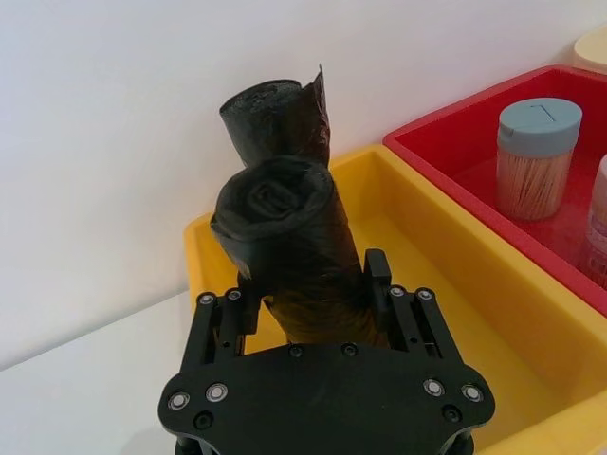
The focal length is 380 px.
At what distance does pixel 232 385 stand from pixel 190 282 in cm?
16.5

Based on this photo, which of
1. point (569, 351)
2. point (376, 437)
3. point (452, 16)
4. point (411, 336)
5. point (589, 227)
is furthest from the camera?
point (452, 16)

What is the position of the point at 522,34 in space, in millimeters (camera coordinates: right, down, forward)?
(193, -175, 328)

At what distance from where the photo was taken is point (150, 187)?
301 millimetres

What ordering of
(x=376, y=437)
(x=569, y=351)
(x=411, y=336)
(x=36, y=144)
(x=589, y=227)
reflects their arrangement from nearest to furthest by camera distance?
(x=376, y=437) → (x=411, y=336) → (x=569, y=351) → (x=589, y=227) → (x=36, y=144)

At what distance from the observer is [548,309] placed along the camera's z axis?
0.176 m

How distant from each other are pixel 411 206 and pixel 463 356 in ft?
0.366

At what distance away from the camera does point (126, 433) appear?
0.264 metres

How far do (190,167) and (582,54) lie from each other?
34.8 cm

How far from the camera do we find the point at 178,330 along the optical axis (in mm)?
324

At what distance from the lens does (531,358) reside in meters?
0.210

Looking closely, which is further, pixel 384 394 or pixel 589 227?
pixel 589 227

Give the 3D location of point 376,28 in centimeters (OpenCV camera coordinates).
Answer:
(5.6, -15.8, 28.8)

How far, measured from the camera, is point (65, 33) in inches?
9.11

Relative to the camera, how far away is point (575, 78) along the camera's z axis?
1.026 ft

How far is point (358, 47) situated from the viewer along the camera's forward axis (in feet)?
0.958

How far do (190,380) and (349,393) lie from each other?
0.044 meters

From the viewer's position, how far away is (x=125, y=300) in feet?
1.161

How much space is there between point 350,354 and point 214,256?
219 mm

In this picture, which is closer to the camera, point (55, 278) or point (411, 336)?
point (411, 336)

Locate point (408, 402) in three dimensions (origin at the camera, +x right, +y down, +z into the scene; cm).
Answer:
(2.7, 4.4, 9.6)

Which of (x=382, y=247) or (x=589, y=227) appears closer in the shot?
(x=589, y=227)

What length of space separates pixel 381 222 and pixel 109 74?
24.4 cm
